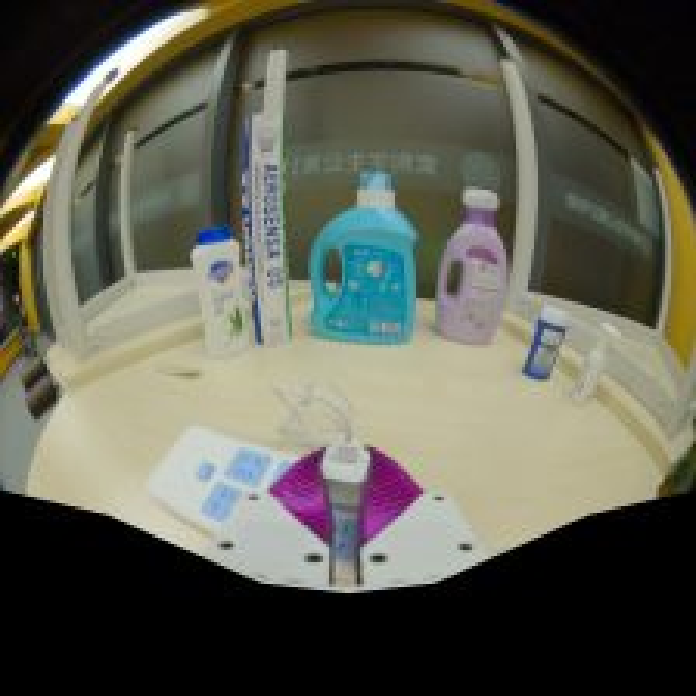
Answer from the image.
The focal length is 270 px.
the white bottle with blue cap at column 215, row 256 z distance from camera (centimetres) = 34.5
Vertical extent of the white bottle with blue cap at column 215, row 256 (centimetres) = 19.5
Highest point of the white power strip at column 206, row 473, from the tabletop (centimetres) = 3.3
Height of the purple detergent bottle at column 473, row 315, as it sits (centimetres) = 26.1
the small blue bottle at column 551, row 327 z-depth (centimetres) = 31.8
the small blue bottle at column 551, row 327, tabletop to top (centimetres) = 11.5
